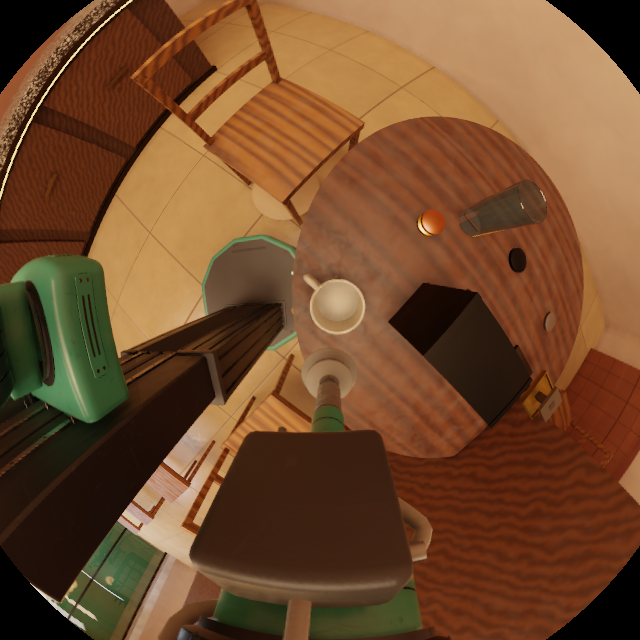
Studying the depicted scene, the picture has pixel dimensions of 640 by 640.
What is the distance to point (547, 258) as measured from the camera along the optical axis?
0.449m

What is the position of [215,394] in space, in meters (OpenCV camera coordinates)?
(-0.202, 0.144, 0.411)

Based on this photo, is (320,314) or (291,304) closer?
(320,314)

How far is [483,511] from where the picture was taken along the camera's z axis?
36.3 centimetres

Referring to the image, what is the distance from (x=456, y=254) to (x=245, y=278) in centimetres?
85.6

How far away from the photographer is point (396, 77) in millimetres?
930

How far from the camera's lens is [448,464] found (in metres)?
0.591

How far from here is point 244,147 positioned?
2.196 feet

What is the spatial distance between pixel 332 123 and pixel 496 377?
0.899m

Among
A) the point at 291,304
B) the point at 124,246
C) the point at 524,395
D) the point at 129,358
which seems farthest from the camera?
the point at 124,246

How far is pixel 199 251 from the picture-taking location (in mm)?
1247

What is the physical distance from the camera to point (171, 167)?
1.129 meters

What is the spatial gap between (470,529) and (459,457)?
257 mm

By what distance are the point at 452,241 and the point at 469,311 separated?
0.266 m

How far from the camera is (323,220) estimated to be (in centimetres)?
47.7

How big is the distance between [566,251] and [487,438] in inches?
25.94

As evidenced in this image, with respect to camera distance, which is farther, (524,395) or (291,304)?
(291,304)

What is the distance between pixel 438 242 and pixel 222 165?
1322 mm

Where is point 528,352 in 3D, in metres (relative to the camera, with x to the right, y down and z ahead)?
(0.626, 0.098, 0.509)

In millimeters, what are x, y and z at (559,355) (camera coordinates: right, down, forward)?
(834, 124, 511)

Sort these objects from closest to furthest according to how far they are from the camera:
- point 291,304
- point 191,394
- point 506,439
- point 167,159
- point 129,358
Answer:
point 191,394, point 129,358, point 506,439, point 291,304, point 167,159

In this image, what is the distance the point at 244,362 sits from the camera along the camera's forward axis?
1.797 ft

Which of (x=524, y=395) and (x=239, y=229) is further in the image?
(x=239, y=229)
